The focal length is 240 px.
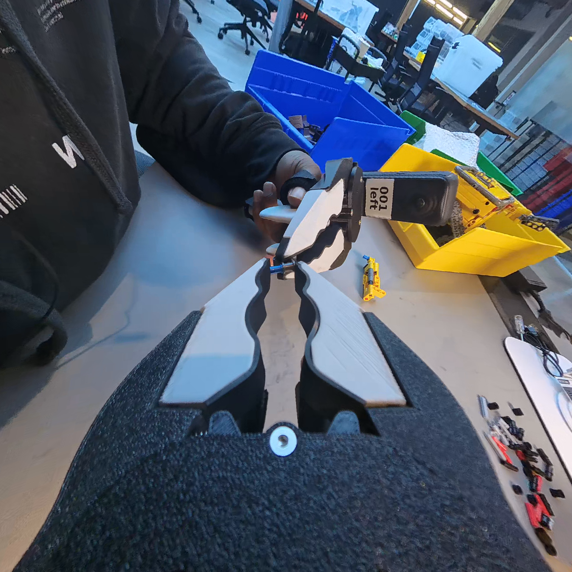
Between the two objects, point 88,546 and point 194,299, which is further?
point 194,299

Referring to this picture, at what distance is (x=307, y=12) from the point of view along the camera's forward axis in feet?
6.621

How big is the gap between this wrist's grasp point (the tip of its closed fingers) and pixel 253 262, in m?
0.127

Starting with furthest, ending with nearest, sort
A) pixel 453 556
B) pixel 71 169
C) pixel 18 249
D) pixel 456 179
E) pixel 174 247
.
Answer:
pixel 174 247 → pixel 456 179 → pixel 71 169 → pixel 18 249 → pixel 453 556

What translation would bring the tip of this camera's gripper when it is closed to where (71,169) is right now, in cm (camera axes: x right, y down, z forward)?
(-13.8, -6.1, 0.2)

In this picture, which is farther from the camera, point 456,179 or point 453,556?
point 456,179

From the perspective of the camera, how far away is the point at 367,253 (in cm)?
36.9

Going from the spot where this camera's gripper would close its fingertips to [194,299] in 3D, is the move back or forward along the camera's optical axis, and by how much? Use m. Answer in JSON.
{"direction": "forward", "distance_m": 0.068}

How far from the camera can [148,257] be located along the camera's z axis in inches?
8.96

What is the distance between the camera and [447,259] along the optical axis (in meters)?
0.377

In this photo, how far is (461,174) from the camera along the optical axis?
15.35 inches

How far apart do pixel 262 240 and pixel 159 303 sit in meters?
0.143

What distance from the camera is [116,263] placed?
0.213 meters

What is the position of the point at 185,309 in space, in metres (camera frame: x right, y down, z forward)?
(-0.089, 0.021, 0.212)

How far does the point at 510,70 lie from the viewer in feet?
14.693

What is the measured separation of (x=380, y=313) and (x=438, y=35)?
5.595 metres

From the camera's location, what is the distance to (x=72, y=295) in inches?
7.02

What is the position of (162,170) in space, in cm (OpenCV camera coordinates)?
(-15.6, -14.7, 30.4)

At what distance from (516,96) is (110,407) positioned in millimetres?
6908

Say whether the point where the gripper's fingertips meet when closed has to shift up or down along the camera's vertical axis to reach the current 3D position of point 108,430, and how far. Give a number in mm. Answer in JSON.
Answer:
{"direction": "down", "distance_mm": 49}

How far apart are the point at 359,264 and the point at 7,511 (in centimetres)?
36.2

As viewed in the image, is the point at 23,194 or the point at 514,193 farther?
the point at 514,193

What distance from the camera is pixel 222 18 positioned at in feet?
11.546

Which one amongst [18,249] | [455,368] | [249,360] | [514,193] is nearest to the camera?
[249,360]

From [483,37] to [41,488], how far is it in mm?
6287

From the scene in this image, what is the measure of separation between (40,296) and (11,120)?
0.307 ft

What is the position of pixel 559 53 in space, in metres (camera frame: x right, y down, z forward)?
(4.418, -3.750, 3.870)
